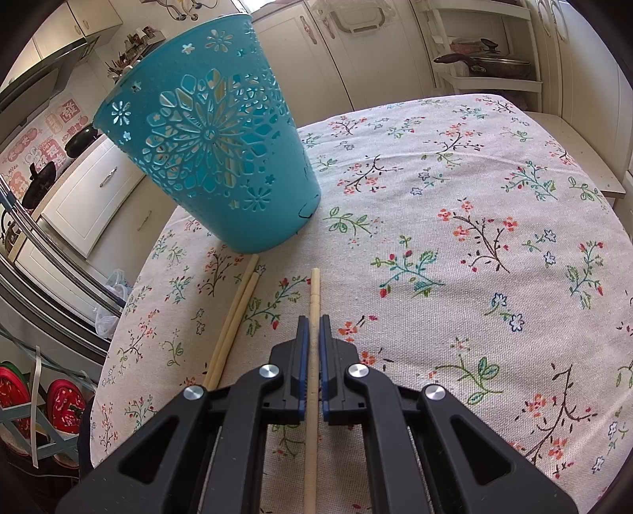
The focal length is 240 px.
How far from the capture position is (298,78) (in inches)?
30.25

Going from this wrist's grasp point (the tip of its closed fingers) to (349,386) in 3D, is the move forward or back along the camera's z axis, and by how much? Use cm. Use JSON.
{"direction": "back", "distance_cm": 5.4}

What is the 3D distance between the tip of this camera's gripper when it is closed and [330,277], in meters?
0.034

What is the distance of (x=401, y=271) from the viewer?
12.8 cm

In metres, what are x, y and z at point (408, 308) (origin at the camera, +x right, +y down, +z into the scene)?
(0.045, 0.023, 0.115)

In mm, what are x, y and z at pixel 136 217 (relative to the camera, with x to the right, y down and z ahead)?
(-950, -244, 1003)

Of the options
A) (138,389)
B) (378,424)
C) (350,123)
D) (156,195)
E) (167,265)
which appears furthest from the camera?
(156,195)

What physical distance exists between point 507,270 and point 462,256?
0.028 metres

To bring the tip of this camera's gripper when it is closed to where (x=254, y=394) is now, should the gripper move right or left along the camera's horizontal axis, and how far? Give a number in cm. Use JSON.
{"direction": "left", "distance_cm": 2.2}

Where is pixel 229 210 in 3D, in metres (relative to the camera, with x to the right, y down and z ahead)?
(-0.057, -0.035, 0.148)

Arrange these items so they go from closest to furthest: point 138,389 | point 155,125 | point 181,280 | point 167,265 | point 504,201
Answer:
point 155,125 < point 504,201 < point 138,389 < point 181,280 < point 167,265

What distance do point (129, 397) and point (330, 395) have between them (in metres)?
0.207

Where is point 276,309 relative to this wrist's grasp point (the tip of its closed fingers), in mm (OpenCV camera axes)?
(-27, -8, 19)

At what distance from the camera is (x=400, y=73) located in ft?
2.220

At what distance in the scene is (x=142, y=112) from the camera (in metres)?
0.079

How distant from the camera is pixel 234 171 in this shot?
128mm

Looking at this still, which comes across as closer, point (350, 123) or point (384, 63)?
point (350, 123)

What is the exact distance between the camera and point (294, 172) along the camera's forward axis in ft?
0.516

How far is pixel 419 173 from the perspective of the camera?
167mm

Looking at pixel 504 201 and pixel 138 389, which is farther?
pixel 138 389

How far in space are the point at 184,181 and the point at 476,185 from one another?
0.192 m

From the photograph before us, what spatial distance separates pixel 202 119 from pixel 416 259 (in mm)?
138

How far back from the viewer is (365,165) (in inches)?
7.84

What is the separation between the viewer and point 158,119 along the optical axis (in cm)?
8.7

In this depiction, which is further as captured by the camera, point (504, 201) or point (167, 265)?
point (167, 265)

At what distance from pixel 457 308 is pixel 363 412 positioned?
0.231 feet

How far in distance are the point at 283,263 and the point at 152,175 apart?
0.356ft
